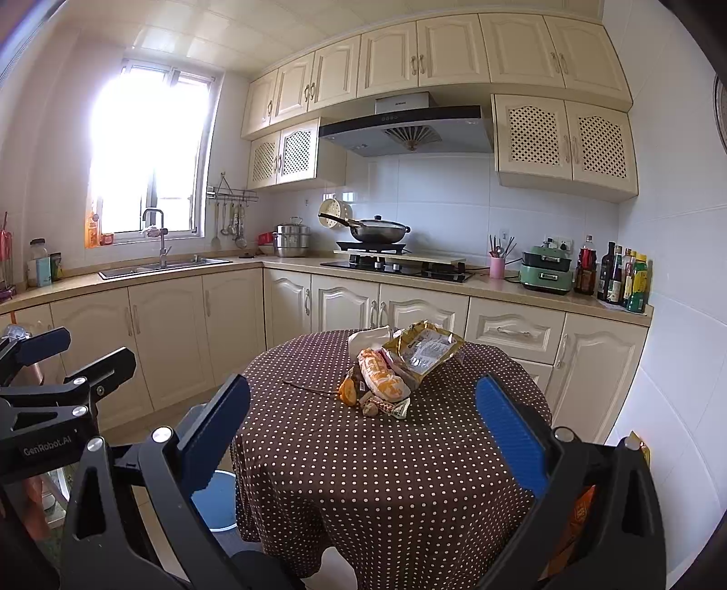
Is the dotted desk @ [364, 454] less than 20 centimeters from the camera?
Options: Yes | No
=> No
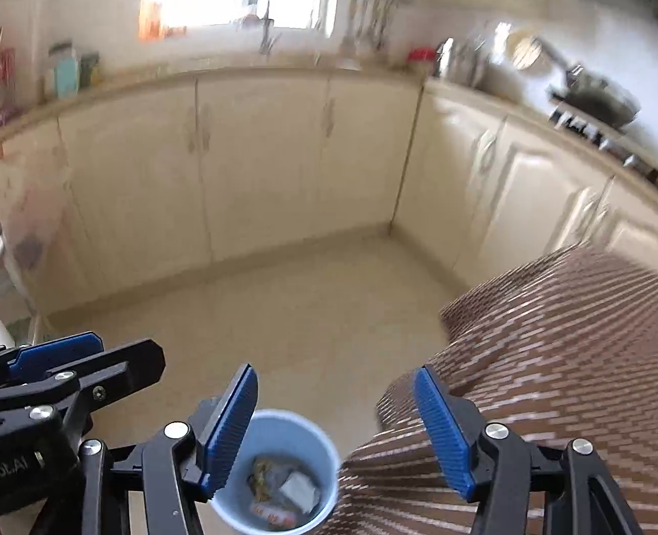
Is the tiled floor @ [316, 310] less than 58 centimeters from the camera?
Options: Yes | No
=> No
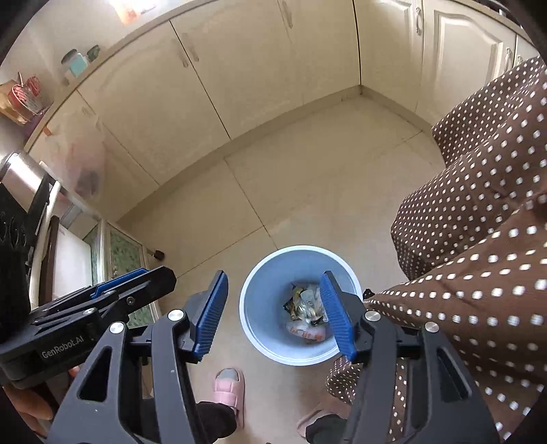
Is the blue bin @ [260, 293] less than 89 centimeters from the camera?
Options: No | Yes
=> Yes
